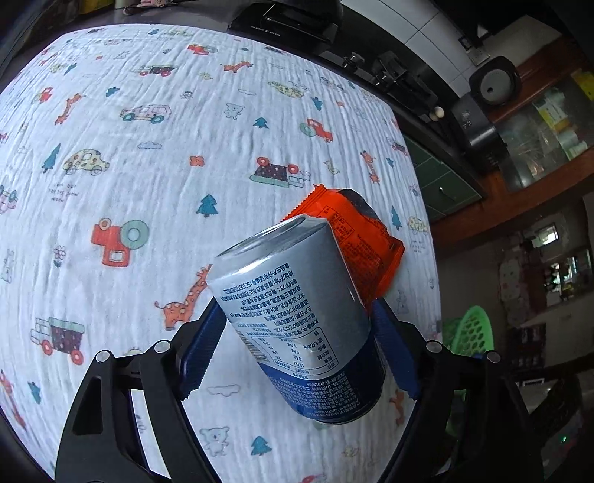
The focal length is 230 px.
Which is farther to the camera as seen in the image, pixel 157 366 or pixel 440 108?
pixel 440 108

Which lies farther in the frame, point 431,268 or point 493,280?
point 493,280

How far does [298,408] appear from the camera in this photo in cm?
9.7

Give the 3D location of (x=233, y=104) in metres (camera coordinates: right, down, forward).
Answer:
(-0.069, -0.142, 0.204)

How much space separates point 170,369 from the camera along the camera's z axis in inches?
2.50

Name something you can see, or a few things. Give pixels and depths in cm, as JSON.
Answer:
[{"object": "opened drink can", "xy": [297, 316], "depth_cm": 8.3}]

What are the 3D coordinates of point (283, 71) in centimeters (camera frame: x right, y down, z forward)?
(-2.3, -24.8, 27.0)

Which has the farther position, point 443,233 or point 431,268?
point 443,233

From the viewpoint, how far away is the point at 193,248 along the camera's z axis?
14.5 centimetres

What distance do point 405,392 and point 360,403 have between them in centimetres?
14.7

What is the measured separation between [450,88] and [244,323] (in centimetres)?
129.7

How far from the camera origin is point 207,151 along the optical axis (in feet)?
0.569

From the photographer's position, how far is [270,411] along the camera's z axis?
0.128 metres

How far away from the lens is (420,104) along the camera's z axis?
2.012 ft

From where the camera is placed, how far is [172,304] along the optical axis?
4.97 inches

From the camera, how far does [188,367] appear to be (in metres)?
0.066

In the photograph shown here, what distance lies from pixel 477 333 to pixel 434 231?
771 millimetres

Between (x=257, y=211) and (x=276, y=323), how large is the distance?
11.1cm
